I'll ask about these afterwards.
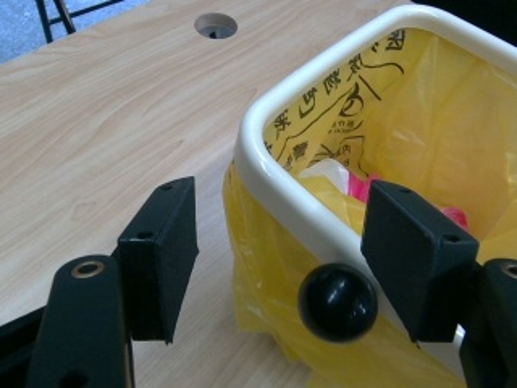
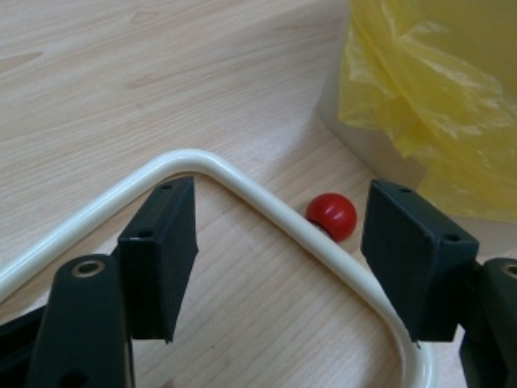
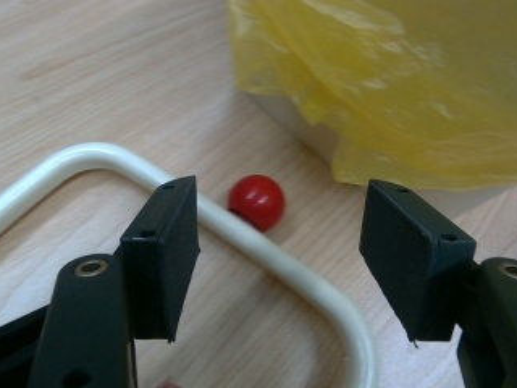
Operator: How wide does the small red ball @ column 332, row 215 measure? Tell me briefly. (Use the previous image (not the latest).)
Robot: About 0.024 m, judging by the image.
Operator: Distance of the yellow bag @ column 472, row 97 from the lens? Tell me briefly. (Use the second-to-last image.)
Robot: Somewhere near 0.123 m.
